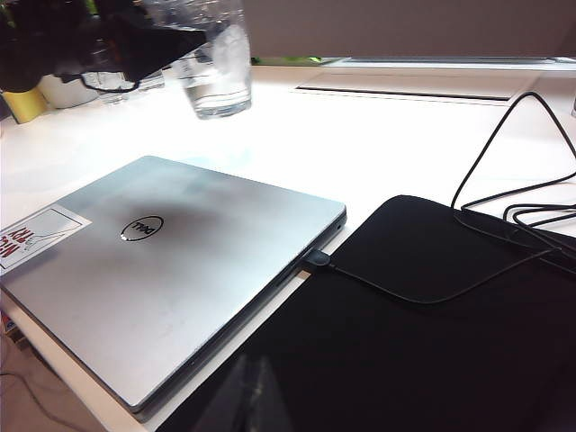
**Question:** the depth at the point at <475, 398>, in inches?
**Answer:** Approx. 8.3 inches

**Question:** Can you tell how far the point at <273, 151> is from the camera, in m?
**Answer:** Approx. 0.542 metres

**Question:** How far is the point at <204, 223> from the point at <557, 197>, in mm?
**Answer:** Approx. 310 millimetres

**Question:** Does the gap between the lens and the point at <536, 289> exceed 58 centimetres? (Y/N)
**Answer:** N

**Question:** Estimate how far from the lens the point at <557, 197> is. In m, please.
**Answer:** Approx. 0.352 metres

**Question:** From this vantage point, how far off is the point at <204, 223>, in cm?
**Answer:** Approx. 37.8 centimetres

